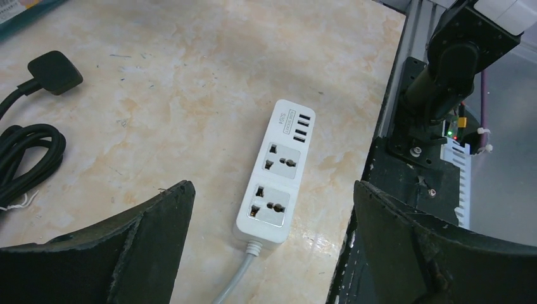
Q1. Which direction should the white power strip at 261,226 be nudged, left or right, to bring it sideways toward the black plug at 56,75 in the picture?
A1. left

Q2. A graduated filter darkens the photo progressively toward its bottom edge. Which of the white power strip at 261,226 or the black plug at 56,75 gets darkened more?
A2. the white power strip

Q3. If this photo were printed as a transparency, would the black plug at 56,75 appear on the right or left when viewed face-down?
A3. right

